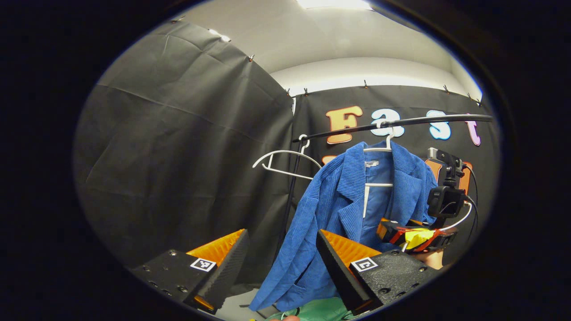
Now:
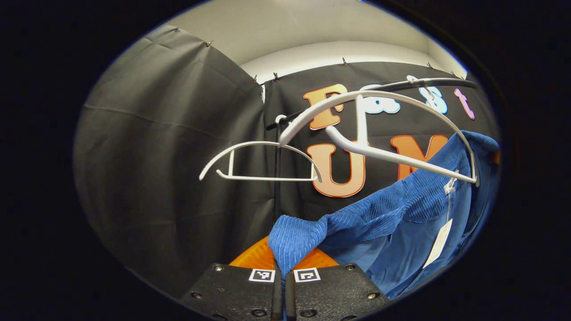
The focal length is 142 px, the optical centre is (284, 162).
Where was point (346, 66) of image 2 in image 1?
[366, 88]
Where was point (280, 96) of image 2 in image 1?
[308, 110]
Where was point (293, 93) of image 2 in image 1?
[318, 109]
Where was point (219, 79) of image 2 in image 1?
[260, 93]
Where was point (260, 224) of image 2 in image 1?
[275, 212]
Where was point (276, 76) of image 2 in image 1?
[306, 92]
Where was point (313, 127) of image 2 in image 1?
[330, 141]
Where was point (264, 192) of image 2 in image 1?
[283, 187]
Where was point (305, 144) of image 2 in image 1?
[321, 154]
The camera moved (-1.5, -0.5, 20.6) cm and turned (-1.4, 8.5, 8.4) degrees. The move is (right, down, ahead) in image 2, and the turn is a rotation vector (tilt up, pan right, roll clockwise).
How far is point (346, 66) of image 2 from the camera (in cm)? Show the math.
In image 1: (366, 88)
Lens distortion: too large to triangulate
Depth by eye ≈ 66.6 cm
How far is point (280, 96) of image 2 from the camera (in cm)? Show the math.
In image 1: (308, 110)
Lens distortion: too large to triangulate
Depth by eye ≈ 87.2 cm
